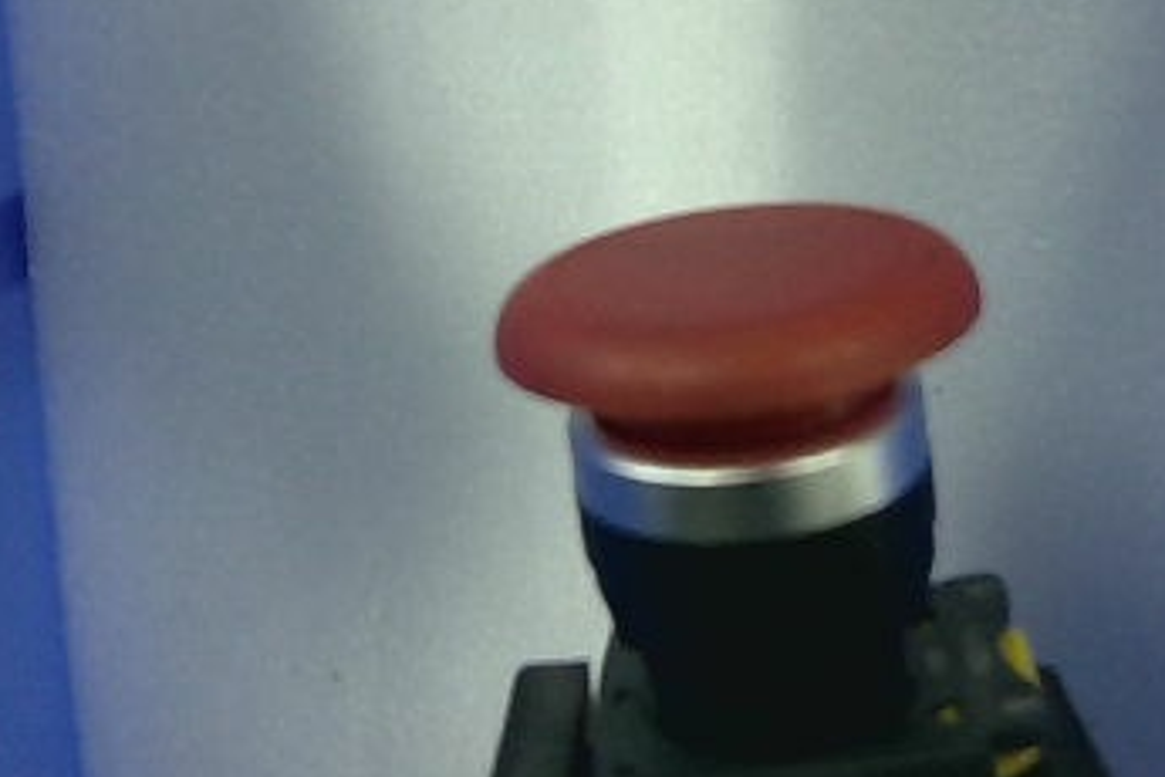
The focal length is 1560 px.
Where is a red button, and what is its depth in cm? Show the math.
Position in the image: (724, 329)
Opposite edges: (497, 345), (979, 311)
Apparent size = √((979 − 497)² + (345 − 311)²) = 483 px
Real size ≈ 4.2 cm
Depth = focal length × real size ÷ apparent size = 1560 × 4.2 ÷ 483 = 13.6 cm
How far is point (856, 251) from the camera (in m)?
0.138
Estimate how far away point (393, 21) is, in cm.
19.6
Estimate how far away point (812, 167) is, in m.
0.202
